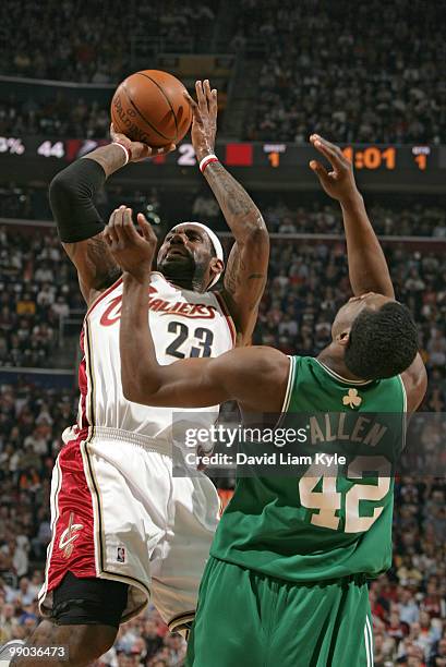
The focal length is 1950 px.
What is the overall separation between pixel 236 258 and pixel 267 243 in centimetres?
44

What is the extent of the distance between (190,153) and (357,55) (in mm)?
8484

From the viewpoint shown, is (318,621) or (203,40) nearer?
(318,621)

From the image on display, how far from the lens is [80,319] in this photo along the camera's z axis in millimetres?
36344

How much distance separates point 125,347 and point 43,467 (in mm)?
23545

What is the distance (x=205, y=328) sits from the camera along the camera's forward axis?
8172 mm

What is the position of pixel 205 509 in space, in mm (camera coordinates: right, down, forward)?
(-69, 701, 7777)

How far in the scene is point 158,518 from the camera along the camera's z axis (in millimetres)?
7477

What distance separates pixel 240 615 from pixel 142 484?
1.99 m

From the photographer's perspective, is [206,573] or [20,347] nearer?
[206,573]

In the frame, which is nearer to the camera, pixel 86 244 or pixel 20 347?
pixel 86 244

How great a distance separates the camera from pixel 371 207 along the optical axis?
138ft

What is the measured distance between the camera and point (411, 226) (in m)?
40.9

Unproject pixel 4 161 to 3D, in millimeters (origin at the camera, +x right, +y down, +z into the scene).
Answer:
(-4327, -3407, 38781)

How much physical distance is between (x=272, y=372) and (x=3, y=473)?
2362 cm

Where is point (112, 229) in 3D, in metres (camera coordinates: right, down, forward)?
(-0.32, -0.30, 5.64)

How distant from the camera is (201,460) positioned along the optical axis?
26.2ft

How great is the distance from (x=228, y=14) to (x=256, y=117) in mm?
5310

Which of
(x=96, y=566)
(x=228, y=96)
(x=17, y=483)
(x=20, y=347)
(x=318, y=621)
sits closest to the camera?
(x=318, y=621)

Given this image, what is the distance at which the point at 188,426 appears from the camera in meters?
7.94

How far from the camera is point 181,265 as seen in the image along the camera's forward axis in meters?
8.73

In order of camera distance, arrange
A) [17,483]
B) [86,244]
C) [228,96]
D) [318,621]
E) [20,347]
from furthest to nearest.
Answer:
[228,96] > [20,347] > [17,483] > [86,244] > [318,621]

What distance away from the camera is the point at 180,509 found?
7613 millimetres
